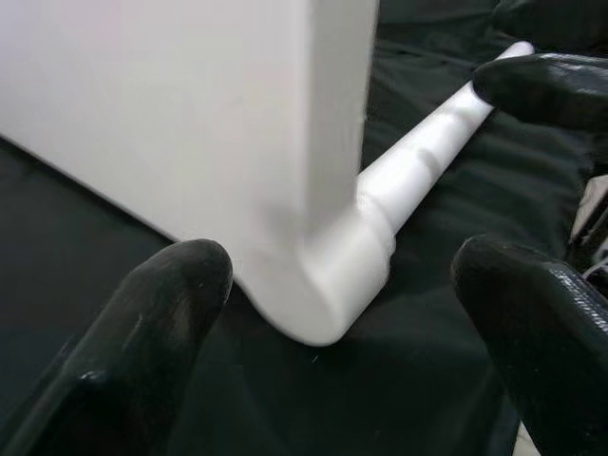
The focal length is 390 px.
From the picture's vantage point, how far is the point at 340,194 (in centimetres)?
14.0

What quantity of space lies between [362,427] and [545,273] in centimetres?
10.0

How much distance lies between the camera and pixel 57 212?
0.22 metres

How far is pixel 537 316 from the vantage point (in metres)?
0.07

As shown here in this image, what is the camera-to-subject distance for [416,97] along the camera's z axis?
32.9cm

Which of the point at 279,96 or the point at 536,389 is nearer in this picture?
the point at 536,389

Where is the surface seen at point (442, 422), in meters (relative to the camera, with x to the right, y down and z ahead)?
(0.051, 0.073, 0.143)

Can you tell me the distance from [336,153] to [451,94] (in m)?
0.26

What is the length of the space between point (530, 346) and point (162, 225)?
6.69 inches

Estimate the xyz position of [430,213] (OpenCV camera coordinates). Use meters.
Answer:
(0.074, -0.008, 0.229)

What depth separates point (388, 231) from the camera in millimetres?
174

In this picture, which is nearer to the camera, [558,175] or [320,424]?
[320,424]

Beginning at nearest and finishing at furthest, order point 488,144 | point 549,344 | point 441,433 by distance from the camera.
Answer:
1. point 549,344
2. point 441,433
3. point 488,144

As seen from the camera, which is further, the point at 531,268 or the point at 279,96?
the point at 279,96

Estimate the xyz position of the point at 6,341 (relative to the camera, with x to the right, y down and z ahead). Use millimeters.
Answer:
(-126, 48, 159)

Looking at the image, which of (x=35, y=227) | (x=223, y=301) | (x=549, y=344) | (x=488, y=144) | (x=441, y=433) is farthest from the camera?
(x=488, y=144)

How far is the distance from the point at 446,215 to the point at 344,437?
141mm

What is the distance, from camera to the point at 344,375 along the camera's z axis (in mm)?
155

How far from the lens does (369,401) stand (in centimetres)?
14.7

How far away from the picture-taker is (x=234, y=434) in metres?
0.14

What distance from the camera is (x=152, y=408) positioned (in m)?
0.06

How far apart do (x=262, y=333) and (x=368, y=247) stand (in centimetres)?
6.0

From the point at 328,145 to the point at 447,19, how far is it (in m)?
0.43
